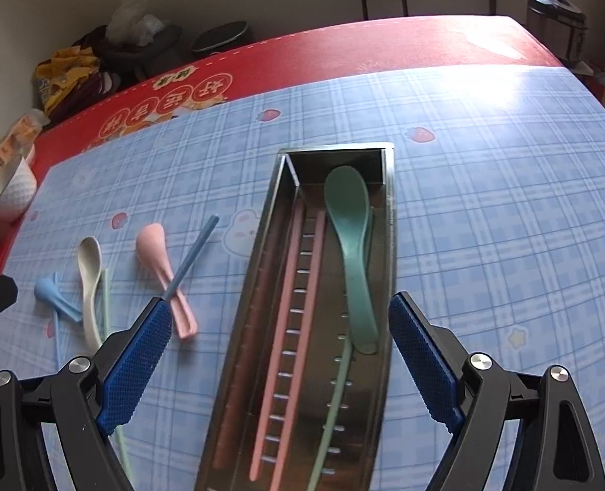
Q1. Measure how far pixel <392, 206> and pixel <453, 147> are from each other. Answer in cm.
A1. Around 12.7 cm.

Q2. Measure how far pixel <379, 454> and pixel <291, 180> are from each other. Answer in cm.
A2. Around 22.3 cm.

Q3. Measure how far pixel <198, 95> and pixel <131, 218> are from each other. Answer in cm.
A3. Around 23.9 cm.

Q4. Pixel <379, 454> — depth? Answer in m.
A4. Estimated at 0.160 m.

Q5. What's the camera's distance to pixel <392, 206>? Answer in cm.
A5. Roughly 20.1 cm from the viewpoint.

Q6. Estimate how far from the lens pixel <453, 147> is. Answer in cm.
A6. That's 26.3 cm.

